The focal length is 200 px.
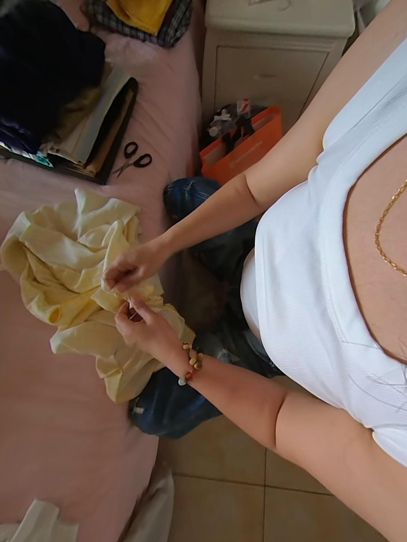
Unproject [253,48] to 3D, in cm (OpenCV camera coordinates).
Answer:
(20.6, -92.1, 81.9)

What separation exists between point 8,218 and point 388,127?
0.625 metres

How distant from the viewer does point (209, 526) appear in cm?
59.4

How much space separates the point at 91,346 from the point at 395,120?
0.448 metres

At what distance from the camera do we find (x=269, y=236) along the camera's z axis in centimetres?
24.2

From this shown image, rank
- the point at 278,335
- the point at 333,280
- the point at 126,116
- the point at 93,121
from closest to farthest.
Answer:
the point at 333,280
the point at 278,335
the point at 93,121
the point at 126,116

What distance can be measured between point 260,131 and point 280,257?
0.627 meters

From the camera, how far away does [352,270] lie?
158 millimetres

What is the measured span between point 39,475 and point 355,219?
1.892 feet

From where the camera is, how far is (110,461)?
1.212 feet

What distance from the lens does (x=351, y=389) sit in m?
0.152

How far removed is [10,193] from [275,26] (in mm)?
1082

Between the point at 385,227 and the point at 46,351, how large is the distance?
54.5cm

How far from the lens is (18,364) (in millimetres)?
369

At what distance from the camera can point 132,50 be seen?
1.819 feet

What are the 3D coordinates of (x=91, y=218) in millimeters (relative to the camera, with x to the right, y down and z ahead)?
(-233, -108, 410)

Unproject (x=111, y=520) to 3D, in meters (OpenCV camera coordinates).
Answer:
(-0.170, 0.459, 0.364)

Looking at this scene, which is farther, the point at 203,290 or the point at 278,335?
the point at 203,290

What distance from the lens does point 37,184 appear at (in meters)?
0.451

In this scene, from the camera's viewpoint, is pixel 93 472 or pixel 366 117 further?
pixel 93 472

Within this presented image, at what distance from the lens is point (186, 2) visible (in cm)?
57.1

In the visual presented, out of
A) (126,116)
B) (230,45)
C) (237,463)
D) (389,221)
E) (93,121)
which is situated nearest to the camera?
(389,221)

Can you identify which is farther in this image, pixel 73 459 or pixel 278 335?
pixel 73 459
